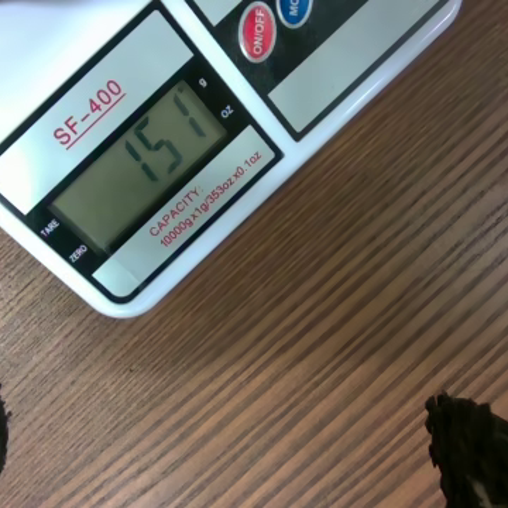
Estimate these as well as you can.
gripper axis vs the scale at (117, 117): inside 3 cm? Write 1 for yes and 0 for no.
0
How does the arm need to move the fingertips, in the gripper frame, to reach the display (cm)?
Left 2.2 cm / up 4.0 cm / forward 5.8 cm
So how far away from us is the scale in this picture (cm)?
Approximately 12.5 cm
